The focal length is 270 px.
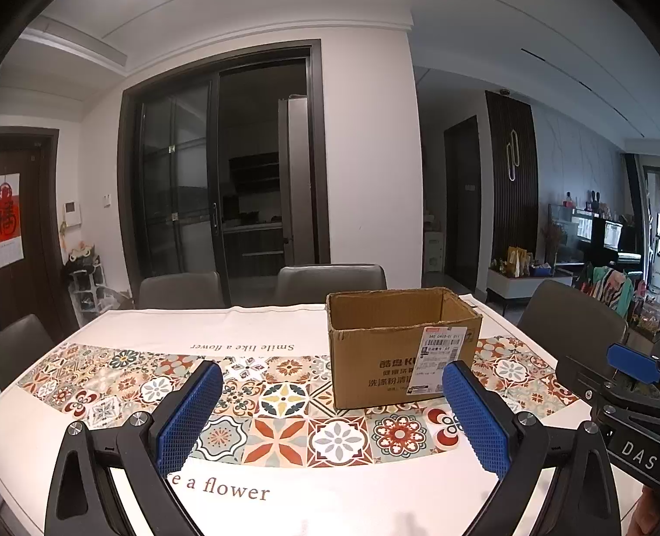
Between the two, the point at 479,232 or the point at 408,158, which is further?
the point at 479,232

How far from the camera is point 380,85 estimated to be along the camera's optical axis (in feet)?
4.477

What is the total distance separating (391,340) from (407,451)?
162 millimetres

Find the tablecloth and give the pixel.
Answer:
[112,400]

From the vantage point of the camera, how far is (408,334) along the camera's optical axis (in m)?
0.348

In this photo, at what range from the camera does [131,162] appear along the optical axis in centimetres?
150.2

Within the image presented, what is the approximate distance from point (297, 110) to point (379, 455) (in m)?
1.871

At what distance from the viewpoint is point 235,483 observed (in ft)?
0.794

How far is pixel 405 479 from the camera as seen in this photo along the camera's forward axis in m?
0.243

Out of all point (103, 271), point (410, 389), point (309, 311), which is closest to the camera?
point (410, 389)

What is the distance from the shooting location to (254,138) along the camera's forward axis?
3.289 m

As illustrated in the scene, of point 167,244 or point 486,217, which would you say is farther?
point 486,217

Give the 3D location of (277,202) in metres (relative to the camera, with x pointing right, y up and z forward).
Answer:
(-0.728, 0.928, 3.632)

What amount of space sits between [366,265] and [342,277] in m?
0.094

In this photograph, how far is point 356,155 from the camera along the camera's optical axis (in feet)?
4.864

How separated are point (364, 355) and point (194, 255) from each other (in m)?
1.731

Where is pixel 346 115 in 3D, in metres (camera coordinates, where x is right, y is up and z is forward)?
(0.093, 0.917, 1.420)

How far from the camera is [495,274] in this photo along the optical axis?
7.494ft
